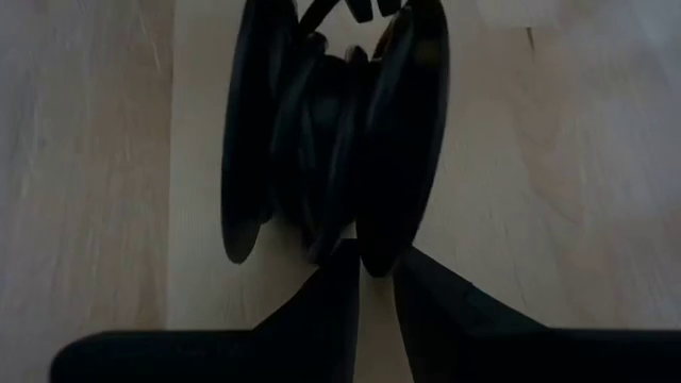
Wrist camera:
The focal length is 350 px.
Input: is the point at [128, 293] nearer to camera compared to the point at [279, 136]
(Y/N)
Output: N.
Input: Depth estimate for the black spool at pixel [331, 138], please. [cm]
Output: Roughly 8 cm from the viewpoint.
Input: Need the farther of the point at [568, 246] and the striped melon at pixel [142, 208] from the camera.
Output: I don't see the striped melon anywhere in the frame.
